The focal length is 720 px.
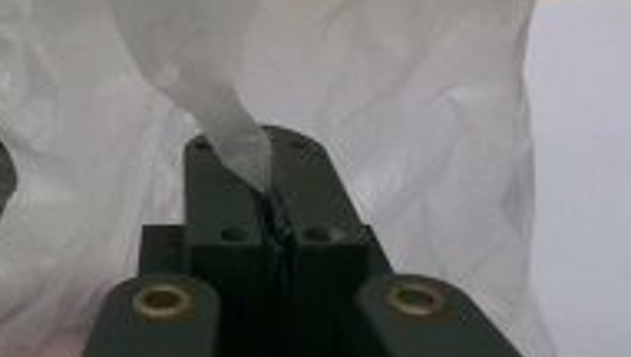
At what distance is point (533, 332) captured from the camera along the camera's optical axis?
247 millimetres

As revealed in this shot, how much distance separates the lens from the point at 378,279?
78mm

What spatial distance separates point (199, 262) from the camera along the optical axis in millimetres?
81

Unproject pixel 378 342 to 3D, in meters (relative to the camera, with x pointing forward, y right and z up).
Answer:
(0.069, 0.006, -0.015)

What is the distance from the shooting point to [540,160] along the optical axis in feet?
1.012

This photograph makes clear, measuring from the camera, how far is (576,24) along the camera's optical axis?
379 mm

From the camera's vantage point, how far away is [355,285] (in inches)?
3.21

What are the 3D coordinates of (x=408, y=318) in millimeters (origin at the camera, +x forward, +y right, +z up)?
(72, 9, -14)

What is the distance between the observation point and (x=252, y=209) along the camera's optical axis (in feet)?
0.297

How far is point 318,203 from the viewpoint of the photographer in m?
0.089

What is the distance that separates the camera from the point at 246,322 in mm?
84
